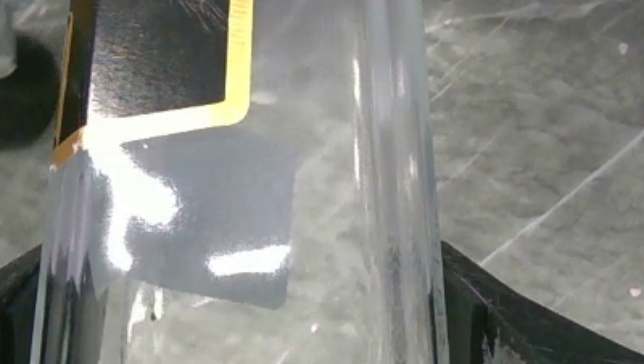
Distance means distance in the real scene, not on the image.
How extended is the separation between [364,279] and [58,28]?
34.7 cm

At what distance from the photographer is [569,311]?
316 mm

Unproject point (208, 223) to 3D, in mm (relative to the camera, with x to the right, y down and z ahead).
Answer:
(-18, 6, 107)

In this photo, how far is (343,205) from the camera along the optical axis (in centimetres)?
10.8

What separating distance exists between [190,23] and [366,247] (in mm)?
46

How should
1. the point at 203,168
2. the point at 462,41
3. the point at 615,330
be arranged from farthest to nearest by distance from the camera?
the point at 462,41
the point at 615,330
the point at 203,168

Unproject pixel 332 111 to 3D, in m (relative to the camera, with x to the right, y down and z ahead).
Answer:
(0.002, -0.011, 0.111)

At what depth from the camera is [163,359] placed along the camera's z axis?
10.2cm

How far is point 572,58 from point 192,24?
0.829ft

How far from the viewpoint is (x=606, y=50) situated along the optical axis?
0.321 meters

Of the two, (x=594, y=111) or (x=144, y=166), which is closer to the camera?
(x=144, y=166)

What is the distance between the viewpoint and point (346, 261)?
0.106m

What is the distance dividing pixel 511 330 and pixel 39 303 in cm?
7.3

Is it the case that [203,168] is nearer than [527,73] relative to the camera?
Yes

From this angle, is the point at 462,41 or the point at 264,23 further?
the point at 462,41

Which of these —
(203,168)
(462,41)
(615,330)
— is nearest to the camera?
(203,168)

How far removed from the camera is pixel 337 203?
10.8cm

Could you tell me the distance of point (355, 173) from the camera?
109mm

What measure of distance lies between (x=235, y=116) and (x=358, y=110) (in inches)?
0.76

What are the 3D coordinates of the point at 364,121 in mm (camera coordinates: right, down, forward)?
(7, -10, 111)

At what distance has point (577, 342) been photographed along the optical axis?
0.295 feet

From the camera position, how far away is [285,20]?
0.373 ft
